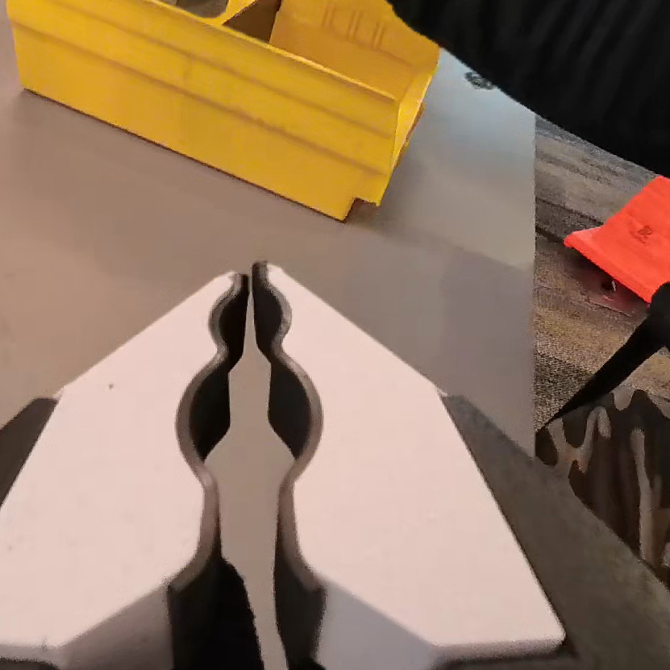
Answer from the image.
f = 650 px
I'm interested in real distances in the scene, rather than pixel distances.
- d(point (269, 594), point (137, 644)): 22.1 cm.
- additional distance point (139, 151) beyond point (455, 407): 36.1 cm.
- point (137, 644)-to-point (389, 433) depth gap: 2.5 cm.
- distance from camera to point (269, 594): 27.2 cm.
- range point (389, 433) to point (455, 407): 1.2 cm.
